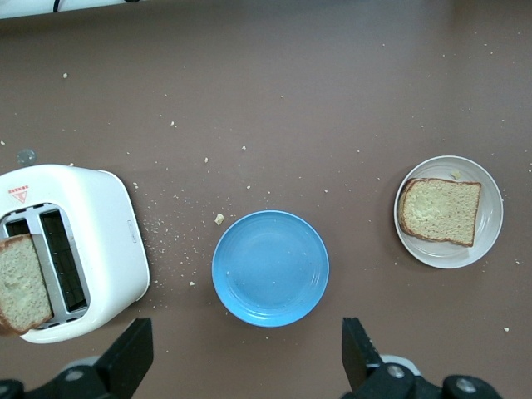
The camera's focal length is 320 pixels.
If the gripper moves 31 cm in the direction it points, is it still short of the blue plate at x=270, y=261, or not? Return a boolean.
true
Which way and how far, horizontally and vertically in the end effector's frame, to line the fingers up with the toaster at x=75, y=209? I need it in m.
left 0.229 m; up 0.034 m
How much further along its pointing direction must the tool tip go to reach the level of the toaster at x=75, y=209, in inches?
about 9.2 in
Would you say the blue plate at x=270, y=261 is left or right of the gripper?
right
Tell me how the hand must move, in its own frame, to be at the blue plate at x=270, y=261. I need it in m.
right 0.013 m; down 0.074 m; forward 0.392 m
